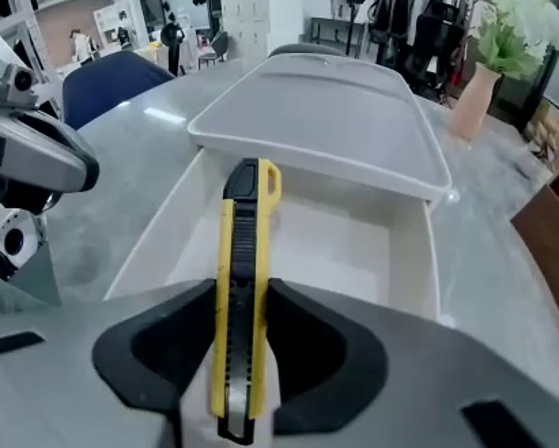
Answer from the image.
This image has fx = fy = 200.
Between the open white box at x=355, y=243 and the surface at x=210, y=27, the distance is 179.4 in.
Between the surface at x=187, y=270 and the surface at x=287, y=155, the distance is 4.5 in.
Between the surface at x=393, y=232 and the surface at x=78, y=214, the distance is 13.2 in.
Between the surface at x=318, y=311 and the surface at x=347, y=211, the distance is 4.8 in.
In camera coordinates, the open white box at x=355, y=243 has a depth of 6.7 in.
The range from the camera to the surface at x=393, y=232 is 6.4 in.
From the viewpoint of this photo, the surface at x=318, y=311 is 3.1 in away.
